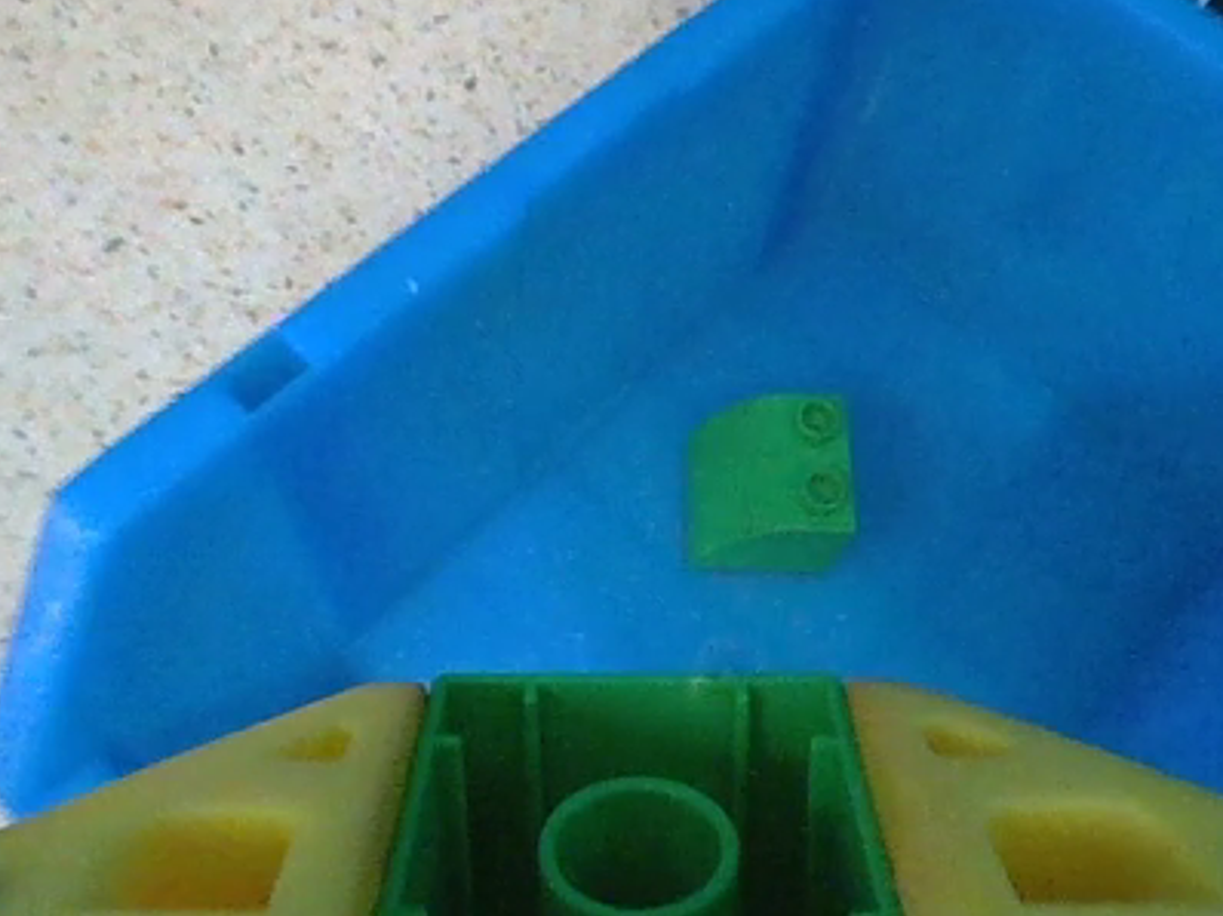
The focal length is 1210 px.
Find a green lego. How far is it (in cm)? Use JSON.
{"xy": [775, 456], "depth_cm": 25.9}
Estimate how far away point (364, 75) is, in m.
0.340
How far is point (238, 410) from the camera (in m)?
0.166
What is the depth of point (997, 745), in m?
0.078
